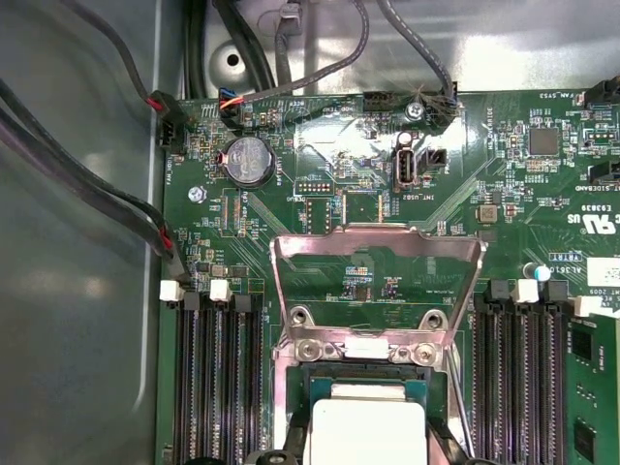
**How wide is the coin battery where the fingers would close on it?
A. 23 millimetres
B. 11 millimetres
C. 50 millimetres**
A. 23 millimetres

**Depth comparison between the coin battery and the cpu cover: which is farther?
A. the cpu cover
B. the coin battery**
B. the coin battery

**I'd like to know the distance between the coin battery located at (246, 160) and the cpu cover located at (368, 431).
A. 112 millimetres
B. 162 millimetres**
A. 112 millimetres

